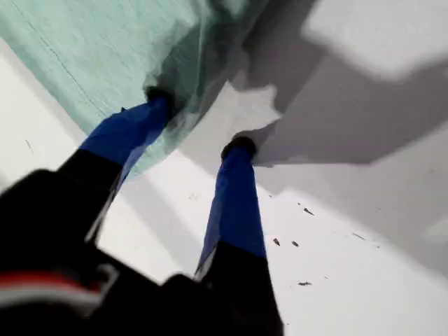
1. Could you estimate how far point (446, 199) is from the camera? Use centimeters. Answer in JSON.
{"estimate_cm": 12.2}
